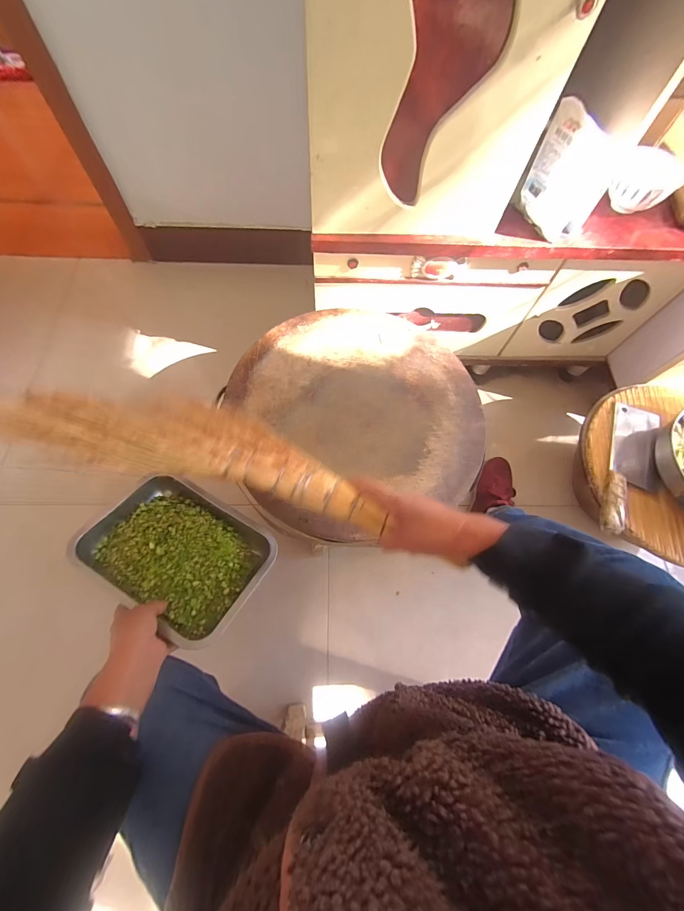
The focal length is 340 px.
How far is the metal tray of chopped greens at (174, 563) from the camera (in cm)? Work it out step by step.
Edge pixels: (122, 501), (240, 608)
Physical span ≈ 24.7 cm
Span in the image = √((240 - 122)² + (608 - 501)²) = 159 px
Depth = focal length × physical span / span in the image = 340 × 24.7 / 159 = 52.8 cm
